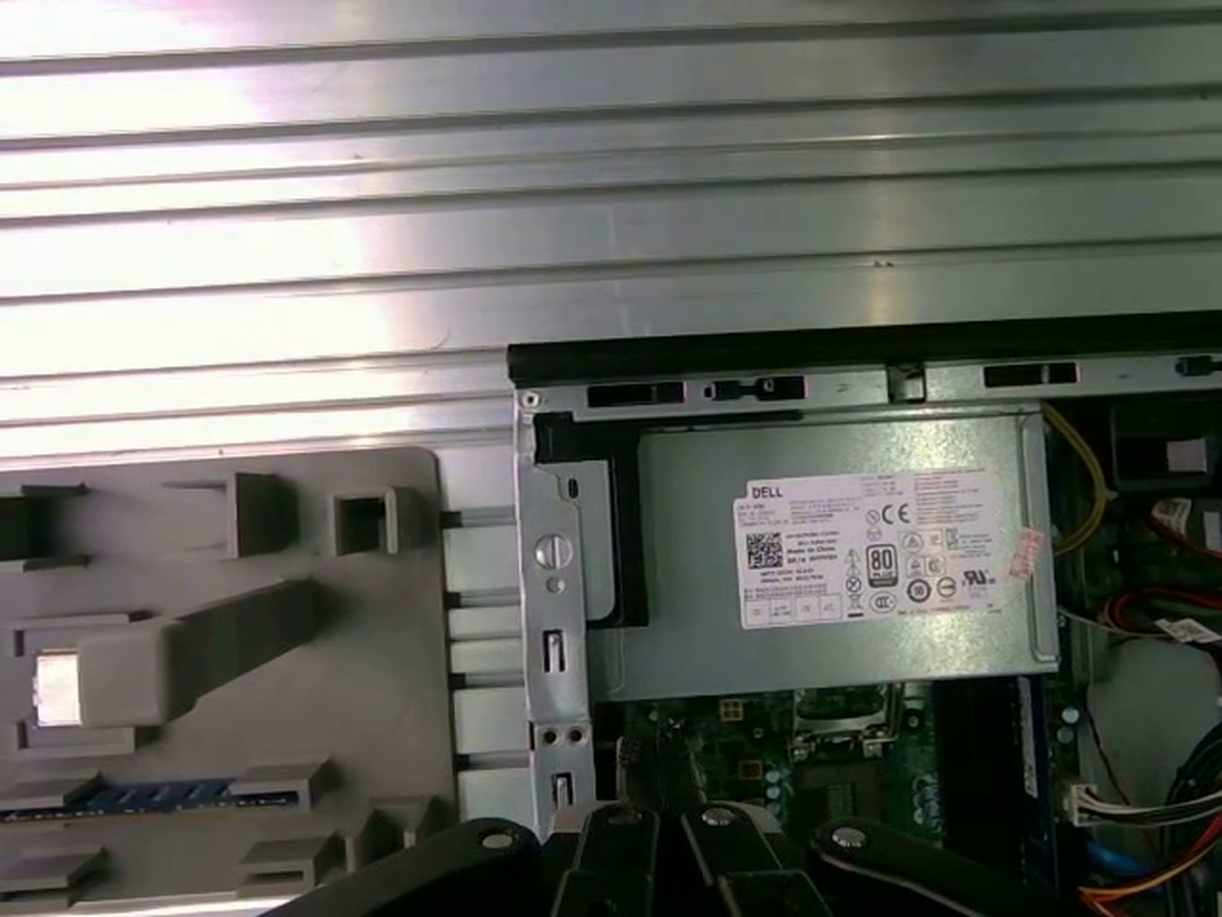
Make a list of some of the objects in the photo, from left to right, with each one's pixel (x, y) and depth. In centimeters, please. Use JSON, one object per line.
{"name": "gray plastic block", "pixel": [29, 637], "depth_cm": 35.5}
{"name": "gray plastic block", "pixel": [31, 751], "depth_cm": 34.9}
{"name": "gray plastic block", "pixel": [35, 793], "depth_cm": 34.1}
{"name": "gray plastic block", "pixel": [144, 673], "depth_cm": 22.5}
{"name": "gray plastic block", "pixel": [260, 509], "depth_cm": 34.8}
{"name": "gray plastic block", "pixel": [277, 866], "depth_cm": 33.8}
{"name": "gray plastic block", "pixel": [308, 782], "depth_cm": 34.0}
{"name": "gray plastic tray", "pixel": [356, 719], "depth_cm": 36.5}
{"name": "gray plastic block", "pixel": [369, 837], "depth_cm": 34.1}
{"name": "gray plastic block", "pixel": [386, 520], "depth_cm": 32.9}
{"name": "green circuit board", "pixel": [753, 749], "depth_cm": 35.4}

